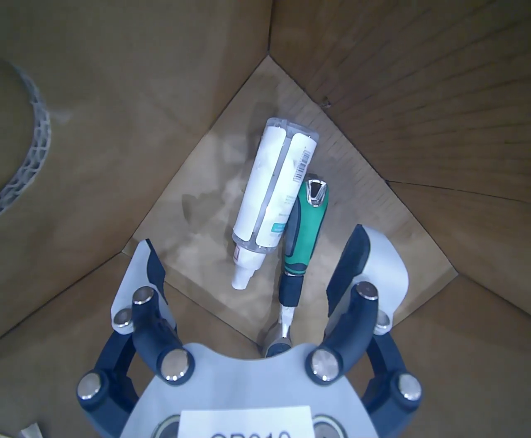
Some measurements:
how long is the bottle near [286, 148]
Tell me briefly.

Physically, the bottle near [286, 148] is about 146mm in length.

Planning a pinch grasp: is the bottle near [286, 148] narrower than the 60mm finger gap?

yes

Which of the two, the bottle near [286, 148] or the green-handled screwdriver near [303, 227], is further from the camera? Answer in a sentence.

Of the two, the bottle near [286, 148] and the green-handled screwdriver near [303, 227], the farther is the green-handled screwdriver.

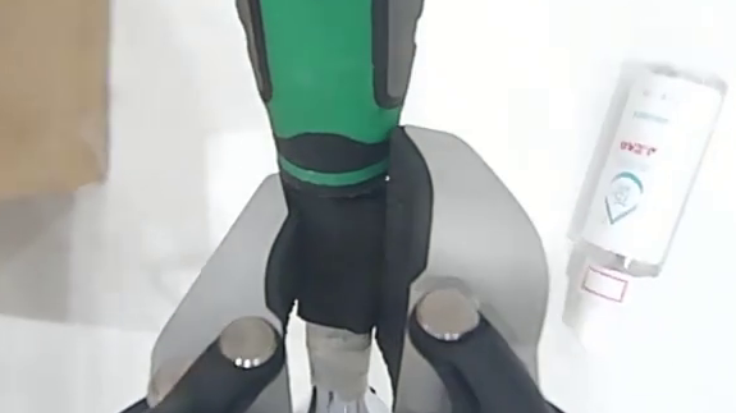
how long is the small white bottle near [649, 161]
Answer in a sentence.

Physically, the small white bottle near [649, 161] is about 135mm in length.

